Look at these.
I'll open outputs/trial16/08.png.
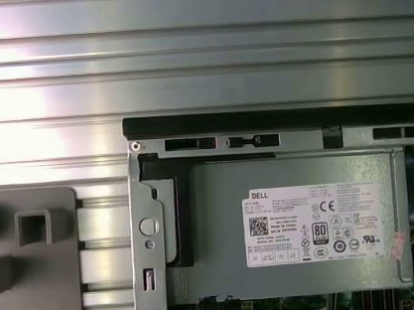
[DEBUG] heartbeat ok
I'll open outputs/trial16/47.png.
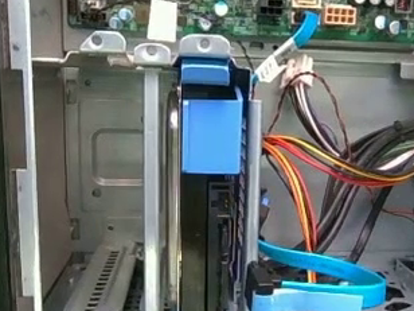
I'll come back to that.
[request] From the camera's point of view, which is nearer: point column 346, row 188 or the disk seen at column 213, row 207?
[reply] The disk seen at column 213, row 207
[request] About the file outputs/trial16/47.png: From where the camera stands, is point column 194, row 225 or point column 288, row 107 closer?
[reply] Point column 194, row 225
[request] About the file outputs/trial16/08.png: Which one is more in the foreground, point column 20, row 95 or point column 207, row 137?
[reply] Point column 207, row 137
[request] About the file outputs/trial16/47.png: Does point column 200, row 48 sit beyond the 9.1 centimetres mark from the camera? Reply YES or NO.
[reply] YES
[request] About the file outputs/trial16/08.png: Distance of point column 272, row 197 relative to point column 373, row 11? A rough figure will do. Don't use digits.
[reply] Twenty-seven centimetres
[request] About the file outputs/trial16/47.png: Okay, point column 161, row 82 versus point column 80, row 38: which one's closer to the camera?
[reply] Point column 161, row 82
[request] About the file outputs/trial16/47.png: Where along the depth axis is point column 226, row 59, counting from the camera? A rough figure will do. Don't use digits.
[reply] Nineteen centimetres
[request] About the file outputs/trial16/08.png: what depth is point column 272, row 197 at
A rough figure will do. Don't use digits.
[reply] Twenty-two centimetres
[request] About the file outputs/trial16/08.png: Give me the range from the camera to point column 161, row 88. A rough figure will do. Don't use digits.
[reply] Thirty-eight centimetres
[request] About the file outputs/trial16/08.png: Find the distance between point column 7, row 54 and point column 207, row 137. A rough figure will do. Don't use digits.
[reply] Twenty-seven centimetres
